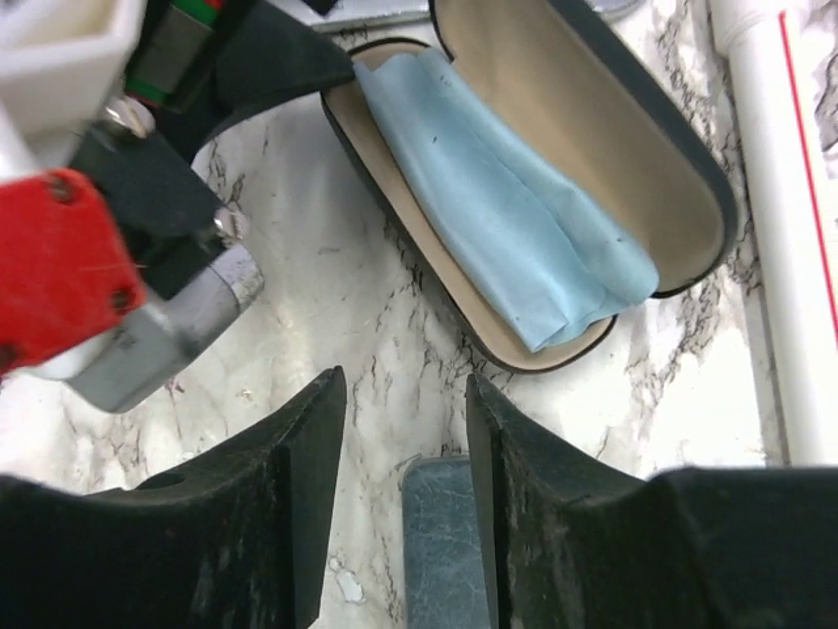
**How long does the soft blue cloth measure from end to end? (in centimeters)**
13.2 cm

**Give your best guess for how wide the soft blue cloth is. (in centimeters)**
4.6 cm

